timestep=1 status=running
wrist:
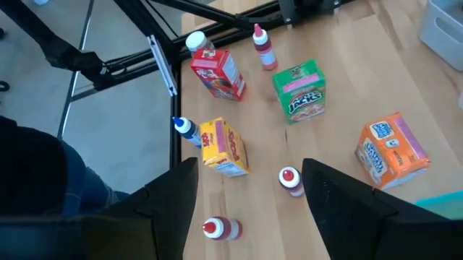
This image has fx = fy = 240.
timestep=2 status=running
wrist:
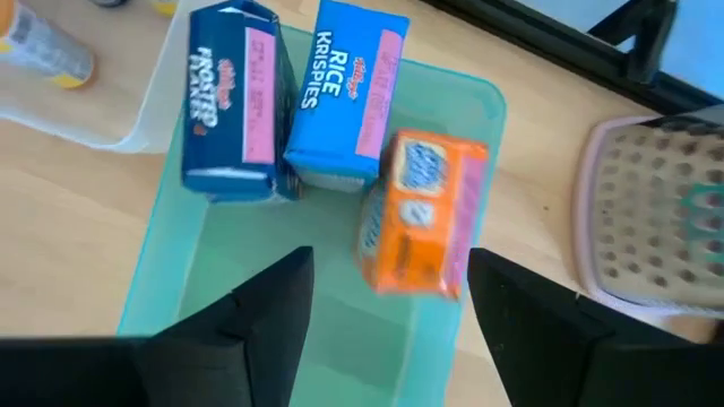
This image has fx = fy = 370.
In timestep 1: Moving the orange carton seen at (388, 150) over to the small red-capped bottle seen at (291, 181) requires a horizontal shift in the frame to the left.
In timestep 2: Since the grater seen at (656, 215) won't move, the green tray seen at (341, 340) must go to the right in the image to meet it.
